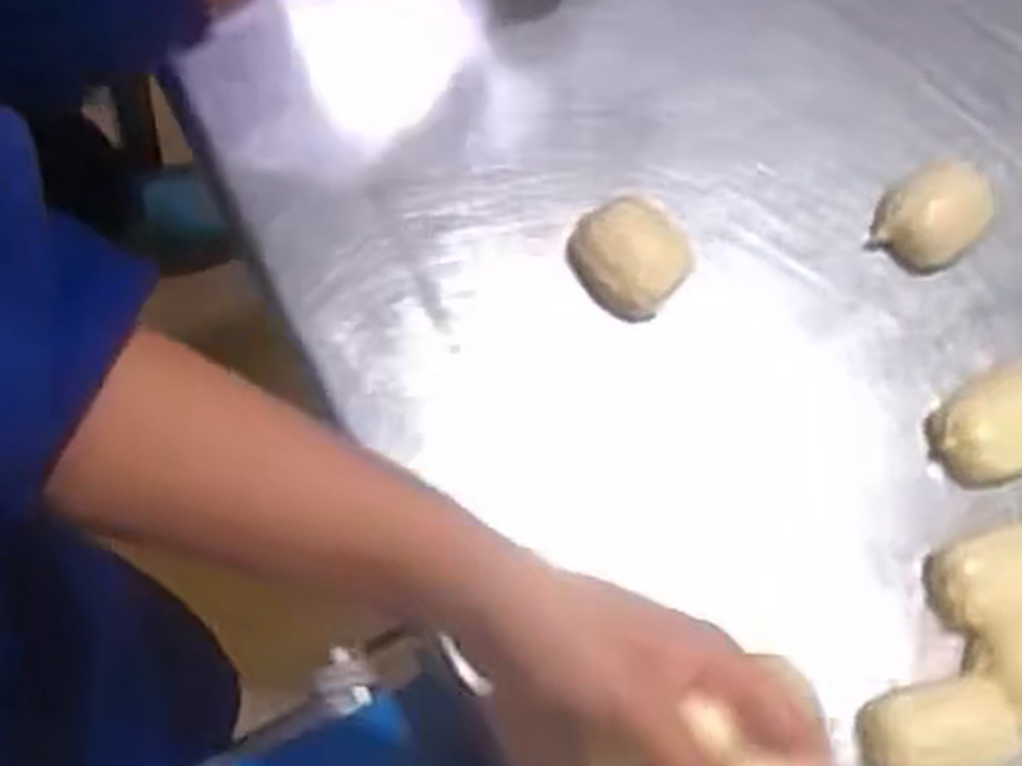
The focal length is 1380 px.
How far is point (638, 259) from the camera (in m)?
0.656
